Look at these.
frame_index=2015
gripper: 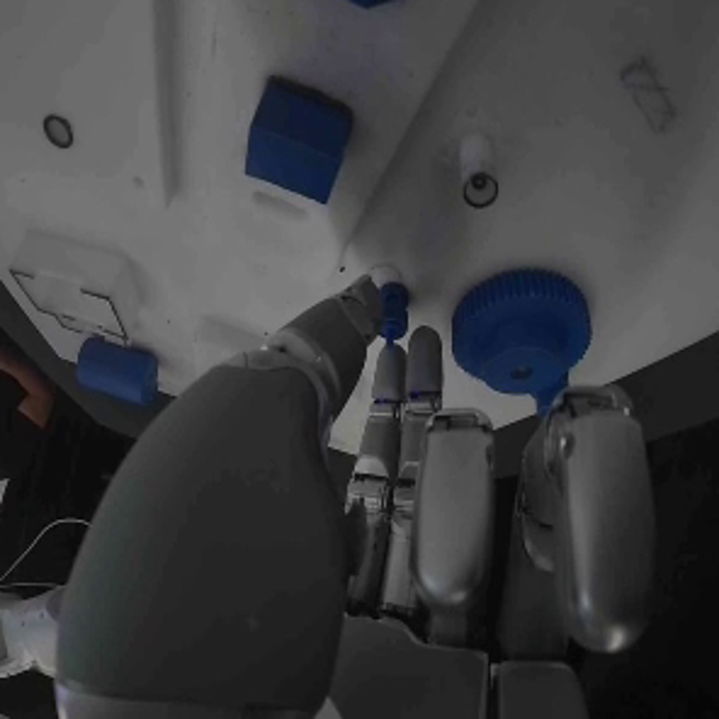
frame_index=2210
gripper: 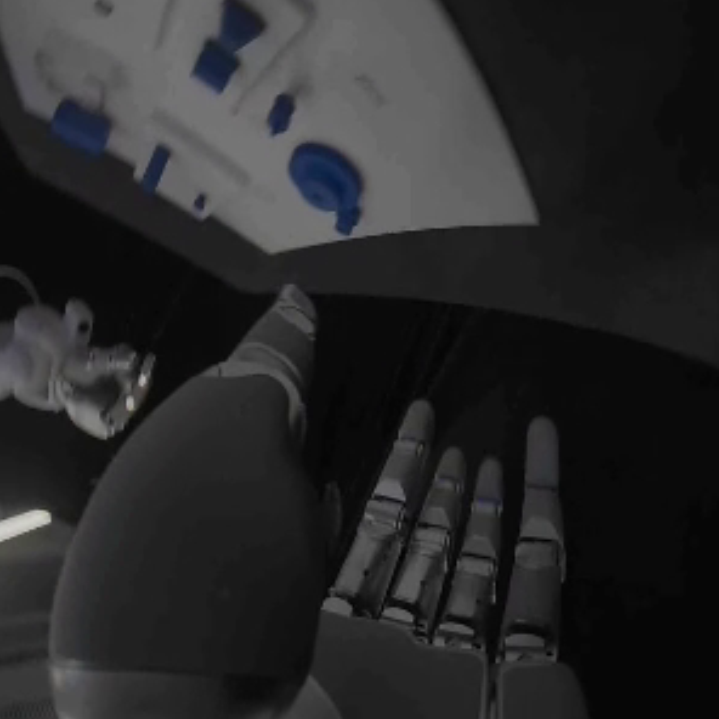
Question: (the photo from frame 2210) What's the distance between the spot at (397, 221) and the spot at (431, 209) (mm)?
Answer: 43 millimetres

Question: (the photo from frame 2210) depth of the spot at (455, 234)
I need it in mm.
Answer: 271 millimetres

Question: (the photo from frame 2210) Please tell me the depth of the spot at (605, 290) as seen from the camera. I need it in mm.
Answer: 220 millimetres

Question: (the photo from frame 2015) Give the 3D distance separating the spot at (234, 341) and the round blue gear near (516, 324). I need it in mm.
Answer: 145 millimetres

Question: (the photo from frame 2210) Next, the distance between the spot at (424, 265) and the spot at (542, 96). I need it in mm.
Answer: 211 millimetres

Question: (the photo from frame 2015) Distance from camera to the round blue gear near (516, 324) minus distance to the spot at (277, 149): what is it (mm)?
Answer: 54 millimetres

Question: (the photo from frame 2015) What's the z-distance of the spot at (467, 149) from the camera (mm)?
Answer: 83 millimetres

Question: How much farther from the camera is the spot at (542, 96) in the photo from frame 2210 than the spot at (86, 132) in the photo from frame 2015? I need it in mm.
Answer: 58 millimetres

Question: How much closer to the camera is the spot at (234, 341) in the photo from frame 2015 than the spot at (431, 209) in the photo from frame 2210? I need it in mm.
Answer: 71 millimetres

